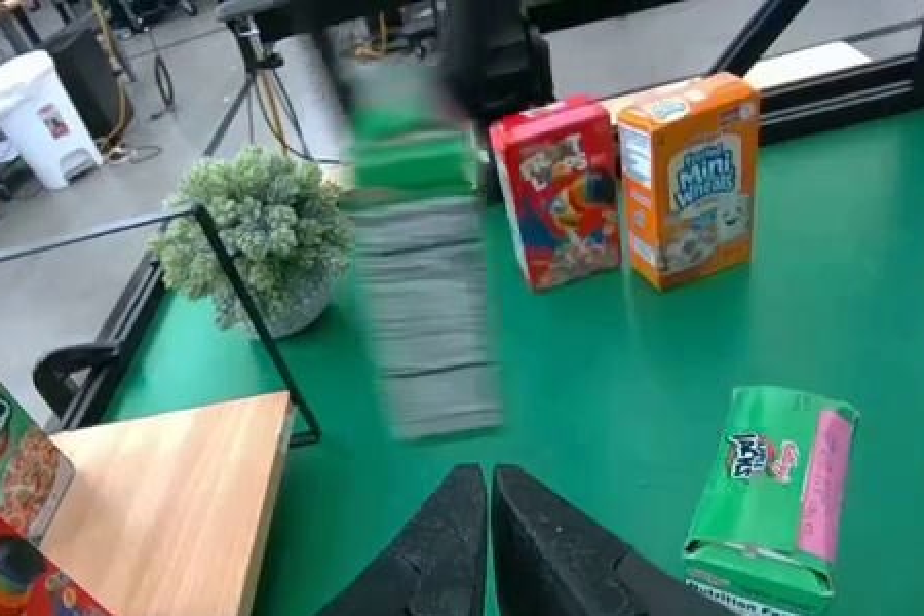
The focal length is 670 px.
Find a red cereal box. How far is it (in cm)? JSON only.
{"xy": [555, 157], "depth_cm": 43.7}
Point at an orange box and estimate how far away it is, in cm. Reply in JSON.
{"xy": [688, 126], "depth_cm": 39.5}
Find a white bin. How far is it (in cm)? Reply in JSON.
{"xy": [17, 93], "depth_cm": 319.4}
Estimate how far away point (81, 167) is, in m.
3.508
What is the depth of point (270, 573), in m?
0.378
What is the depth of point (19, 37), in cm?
363.0
